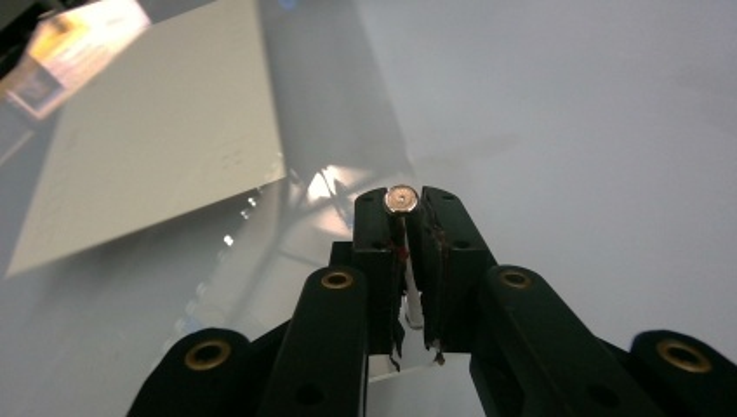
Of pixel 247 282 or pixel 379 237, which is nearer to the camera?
pixel 379 237

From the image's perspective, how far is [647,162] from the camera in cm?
17.1

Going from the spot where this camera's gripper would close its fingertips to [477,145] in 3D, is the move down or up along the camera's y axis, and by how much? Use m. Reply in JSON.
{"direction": "up", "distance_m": 0.039}

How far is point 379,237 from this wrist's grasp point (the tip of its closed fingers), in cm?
2.8

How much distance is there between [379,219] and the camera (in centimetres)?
9.3

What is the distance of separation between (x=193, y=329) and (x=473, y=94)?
19.0cm

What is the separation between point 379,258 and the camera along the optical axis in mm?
79

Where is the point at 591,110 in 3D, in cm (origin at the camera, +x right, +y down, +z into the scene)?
(11.6, -5.0, 19.3)

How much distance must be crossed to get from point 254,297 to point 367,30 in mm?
198

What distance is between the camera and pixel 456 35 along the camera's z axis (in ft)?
0.804

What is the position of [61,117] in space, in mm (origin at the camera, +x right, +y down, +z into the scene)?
(-218, -65, 267)

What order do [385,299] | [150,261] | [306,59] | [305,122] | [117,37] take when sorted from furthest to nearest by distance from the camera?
[117,37], [306,59], [305,122], [150,261], [385,299]

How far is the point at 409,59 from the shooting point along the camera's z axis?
0.787ft

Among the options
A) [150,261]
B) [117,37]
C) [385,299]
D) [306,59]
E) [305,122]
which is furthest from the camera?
[117,37]

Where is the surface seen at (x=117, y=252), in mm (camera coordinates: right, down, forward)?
(-136, 24, 203)

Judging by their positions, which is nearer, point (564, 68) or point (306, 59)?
point (564, 68)

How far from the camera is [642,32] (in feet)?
0.706

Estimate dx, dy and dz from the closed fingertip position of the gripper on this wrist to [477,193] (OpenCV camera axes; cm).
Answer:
(4.2, -1.3, 6.7)

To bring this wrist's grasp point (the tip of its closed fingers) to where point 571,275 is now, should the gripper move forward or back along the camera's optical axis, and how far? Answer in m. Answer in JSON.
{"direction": "forward", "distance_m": 0.039}

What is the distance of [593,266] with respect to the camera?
5.99 inches

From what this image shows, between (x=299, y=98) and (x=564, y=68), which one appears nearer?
(x=564, y=68)

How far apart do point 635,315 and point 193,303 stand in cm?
18.8

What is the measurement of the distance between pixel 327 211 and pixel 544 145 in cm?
11.4

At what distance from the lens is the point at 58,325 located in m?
0.187

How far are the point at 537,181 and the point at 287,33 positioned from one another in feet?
0.687

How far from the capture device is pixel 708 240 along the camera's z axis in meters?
0.151

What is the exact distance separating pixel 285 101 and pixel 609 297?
0.203 metres
